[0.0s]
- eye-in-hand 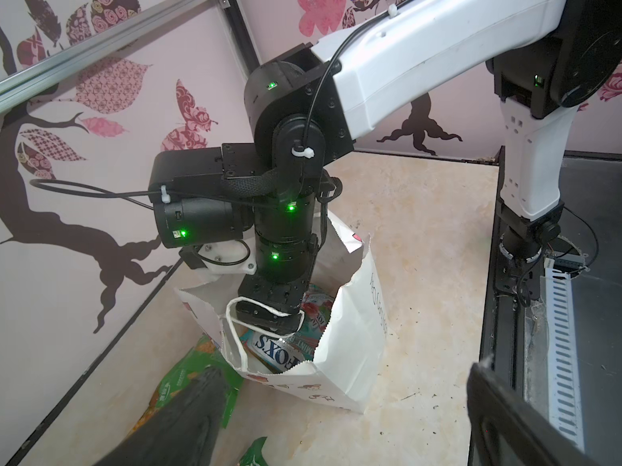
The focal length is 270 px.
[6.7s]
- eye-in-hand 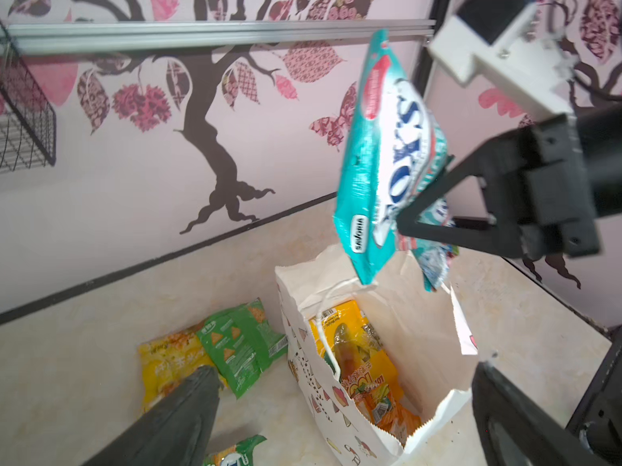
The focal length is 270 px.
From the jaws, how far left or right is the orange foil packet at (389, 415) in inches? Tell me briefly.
2.8 inches right to line up with the orange foil packet at (389, 415).
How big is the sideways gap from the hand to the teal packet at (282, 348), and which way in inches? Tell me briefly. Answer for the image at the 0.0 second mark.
3.6 inches left, more or less.
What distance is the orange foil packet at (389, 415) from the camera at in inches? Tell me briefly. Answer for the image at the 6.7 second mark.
15.2 inches.
